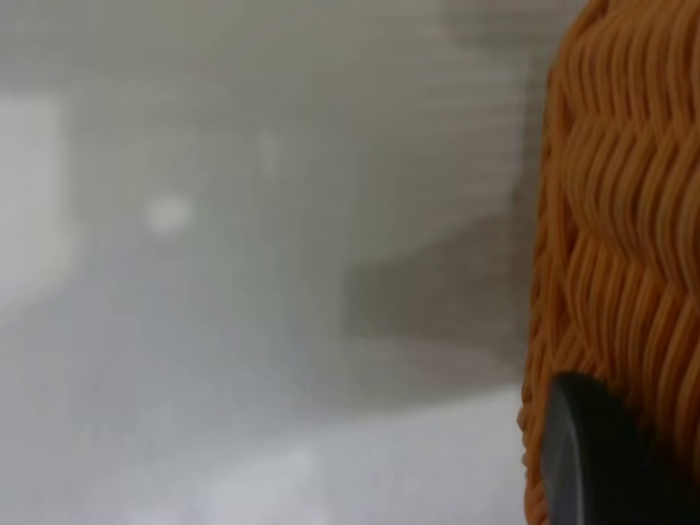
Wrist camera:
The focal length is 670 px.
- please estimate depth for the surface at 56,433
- 6.9 in
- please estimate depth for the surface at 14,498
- 6.9 in
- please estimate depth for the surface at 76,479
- 7.1 in
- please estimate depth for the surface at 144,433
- 7.3 in
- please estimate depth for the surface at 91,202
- 6.6 in
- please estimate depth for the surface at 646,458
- 3.8 in
